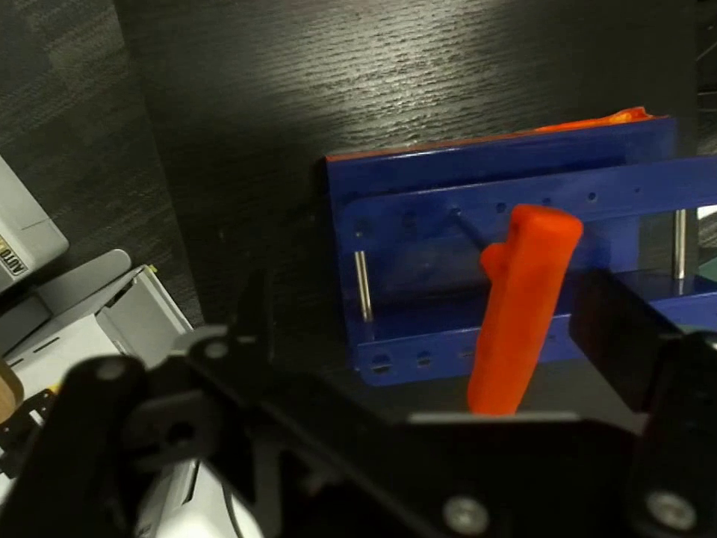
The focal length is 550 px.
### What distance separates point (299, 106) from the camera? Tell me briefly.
The camera sees point (299, 106) at a depth of 0.314 m.

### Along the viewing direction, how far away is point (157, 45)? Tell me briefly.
Point (157, 45) is at a depth of 0.297 m.

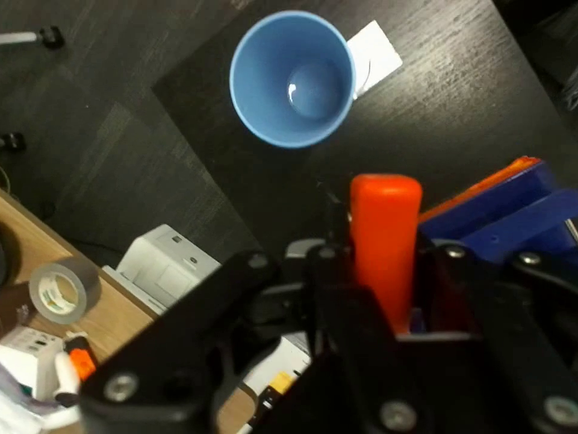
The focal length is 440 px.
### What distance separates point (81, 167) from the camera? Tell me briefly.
The camera sees point (81, 167) at a depth of 1.704 m.

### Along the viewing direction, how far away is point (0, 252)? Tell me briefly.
Point (0, 252) is at a depth of 0.922 m.

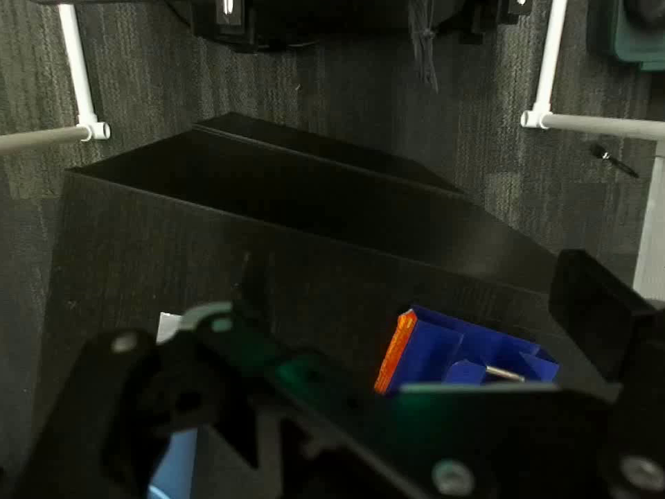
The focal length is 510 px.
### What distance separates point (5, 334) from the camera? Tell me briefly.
The camera sees point (5, 334) at a depth of 1.530 m.

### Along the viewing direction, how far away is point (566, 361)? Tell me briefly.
Point (566, 361) is at a depth of 0.436 m.

